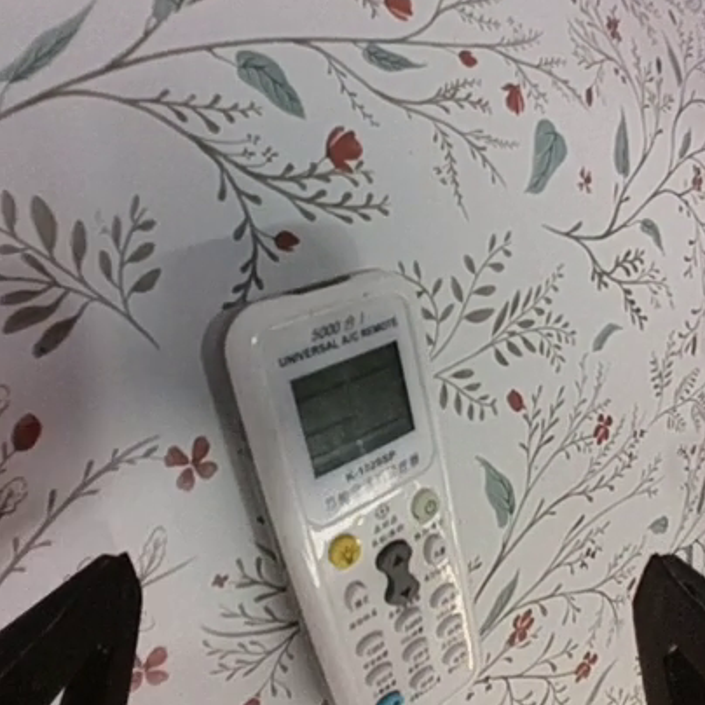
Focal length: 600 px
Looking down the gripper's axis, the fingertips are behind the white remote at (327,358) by 45 millimetres.
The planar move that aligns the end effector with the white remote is 13 millimetres left and 22 millimetres up.
